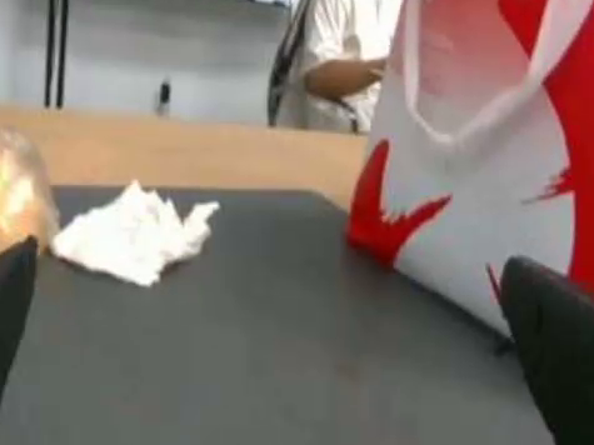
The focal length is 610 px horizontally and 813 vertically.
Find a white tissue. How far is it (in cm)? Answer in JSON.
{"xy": [126, 239], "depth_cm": 44.0}
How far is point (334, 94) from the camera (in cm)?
209.8
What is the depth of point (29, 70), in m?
2.874
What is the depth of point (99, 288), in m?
0.402
